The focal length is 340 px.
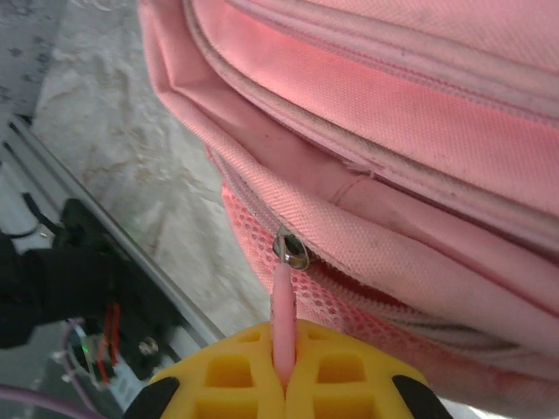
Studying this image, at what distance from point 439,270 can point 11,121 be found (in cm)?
56.7

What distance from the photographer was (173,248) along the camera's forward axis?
0.275 metres

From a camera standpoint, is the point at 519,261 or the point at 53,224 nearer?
the point at 519,261

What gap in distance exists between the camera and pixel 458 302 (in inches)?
3.69

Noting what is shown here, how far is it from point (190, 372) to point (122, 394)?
0.298 meters

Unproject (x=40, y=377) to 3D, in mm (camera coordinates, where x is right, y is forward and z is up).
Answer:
(-265, 371, -185)

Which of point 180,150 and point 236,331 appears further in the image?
point 180,150

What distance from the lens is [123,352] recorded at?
29.4 cm

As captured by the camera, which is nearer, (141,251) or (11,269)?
(11,269)

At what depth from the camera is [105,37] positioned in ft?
1.122

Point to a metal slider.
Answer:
[291, 250]

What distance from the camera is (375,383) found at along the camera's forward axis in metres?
0.061

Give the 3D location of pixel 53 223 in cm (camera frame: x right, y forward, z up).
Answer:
(-26.0, 38.6, -1.6)

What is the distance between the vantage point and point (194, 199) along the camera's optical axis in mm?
264

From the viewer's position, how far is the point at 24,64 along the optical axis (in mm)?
443

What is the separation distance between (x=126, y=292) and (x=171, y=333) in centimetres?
5.6

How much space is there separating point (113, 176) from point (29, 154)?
0.191m

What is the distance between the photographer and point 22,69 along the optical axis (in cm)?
44.4
